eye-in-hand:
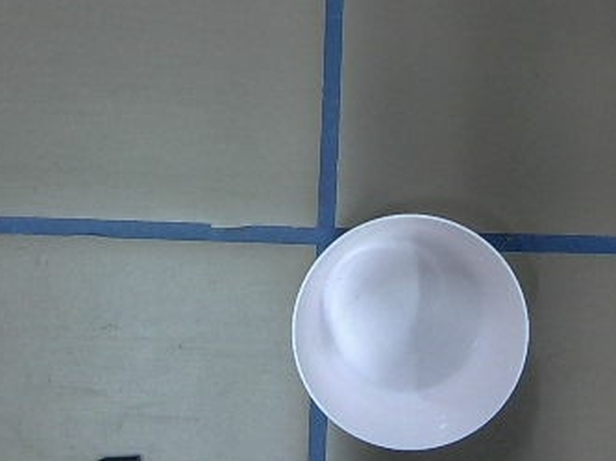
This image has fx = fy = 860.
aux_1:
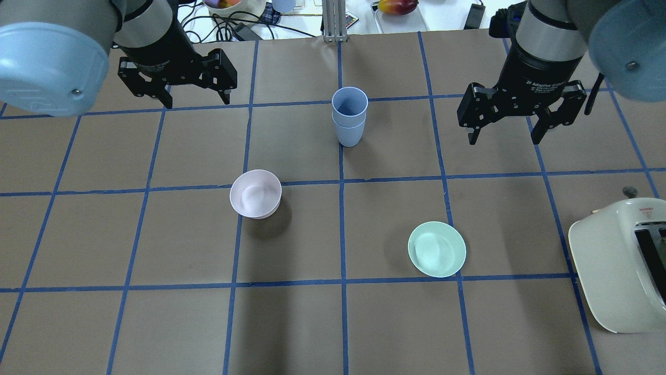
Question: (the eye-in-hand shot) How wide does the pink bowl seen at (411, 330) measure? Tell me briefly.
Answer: About 124 mm across.

